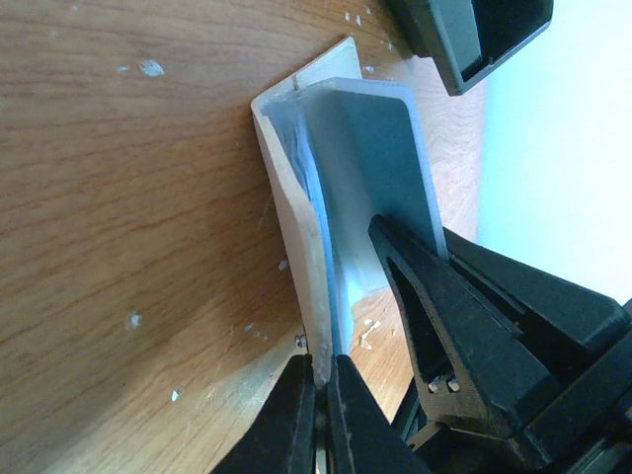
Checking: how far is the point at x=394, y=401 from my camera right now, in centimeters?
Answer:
30.3 cm
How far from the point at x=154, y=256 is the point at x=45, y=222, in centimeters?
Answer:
2.7 cm
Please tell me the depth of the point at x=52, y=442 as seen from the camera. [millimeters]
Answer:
79 mm
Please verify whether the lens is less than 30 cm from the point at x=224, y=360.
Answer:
yes
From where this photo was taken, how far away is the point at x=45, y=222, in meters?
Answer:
0.073 m
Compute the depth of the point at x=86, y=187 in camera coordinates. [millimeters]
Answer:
80 mm
